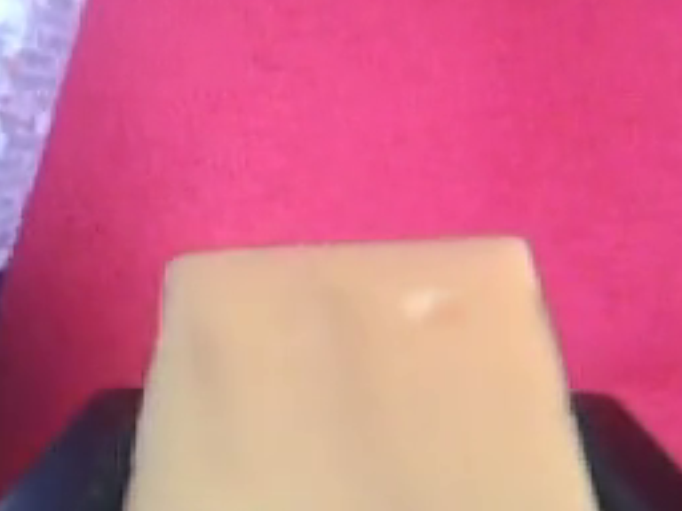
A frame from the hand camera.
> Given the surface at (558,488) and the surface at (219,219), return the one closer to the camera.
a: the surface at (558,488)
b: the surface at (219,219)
a
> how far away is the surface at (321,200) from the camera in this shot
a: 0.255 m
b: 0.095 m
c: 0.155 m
c
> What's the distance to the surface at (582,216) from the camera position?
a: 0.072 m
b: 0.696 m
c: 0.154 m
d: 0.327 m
c
